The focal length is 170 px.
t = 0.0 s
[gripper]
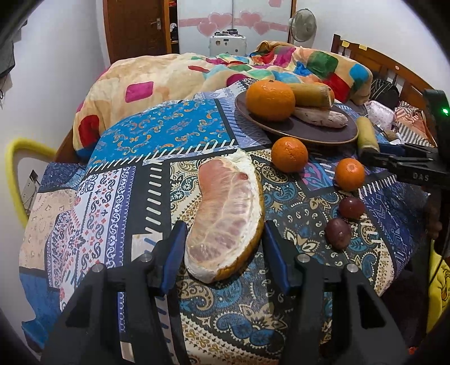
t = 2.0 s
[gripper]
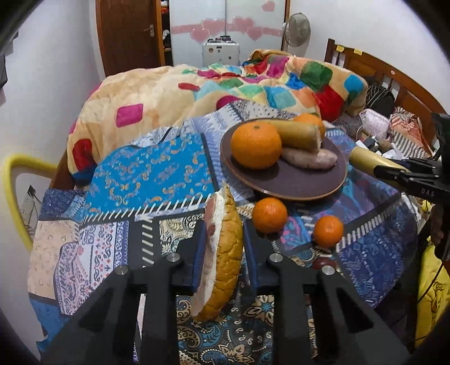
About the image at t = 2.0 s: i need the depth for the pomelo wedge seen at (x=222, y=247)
4.0 inches
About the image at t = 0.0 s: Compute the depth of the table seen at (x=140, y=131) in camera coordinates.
8.8 inches
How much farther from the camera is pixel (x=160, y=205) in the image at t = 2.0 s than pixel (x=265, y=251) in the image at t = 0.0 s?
3.8 inches
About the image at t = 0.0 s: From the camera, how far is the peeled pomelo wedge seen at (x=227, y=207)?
4.5 inches
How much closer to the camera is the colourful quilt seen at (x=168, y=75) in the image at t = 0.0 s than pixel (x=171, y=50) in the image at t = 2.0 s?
38.4 inches
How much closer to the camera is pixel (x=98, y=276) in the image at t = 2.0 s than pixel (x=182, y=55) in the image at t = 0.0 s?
23.2 inches
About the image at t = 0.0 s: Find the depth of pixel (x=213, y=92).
16.2 inches
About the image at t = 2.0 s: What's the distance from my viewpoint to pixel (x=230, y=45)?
50.0 inches
